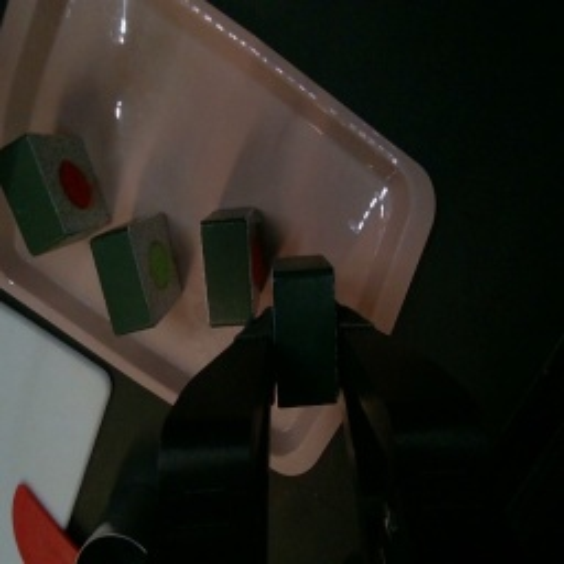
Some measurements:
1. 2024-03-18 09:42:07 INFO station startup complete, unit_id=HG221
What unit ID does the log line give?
The log line gives the unit ID as HG221.
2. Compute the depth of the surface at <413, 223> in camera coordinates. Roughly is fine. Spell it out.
seventeen centimetres
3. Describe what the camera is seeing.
In a dimly lit scene, a dark gripper holds a dark green block over the edge of a shiny pink tray. Three more green-sided blocks sit in the tray, with red or green dots visible on them. At the lower left there is part of a white flat object and something red, all on a dark surface.
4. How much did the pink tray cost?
I can't tell the tray's price from the photo.
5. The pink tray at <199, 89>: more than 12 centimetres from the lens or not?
yep
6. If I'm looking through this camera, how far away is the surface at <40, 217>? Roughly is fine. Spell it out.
fifteen centimetres
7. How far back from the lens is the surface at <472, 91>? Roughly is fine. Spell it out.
seventeen centimetres
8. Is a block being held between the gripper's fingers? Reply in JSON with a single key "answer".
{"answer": "yes"}
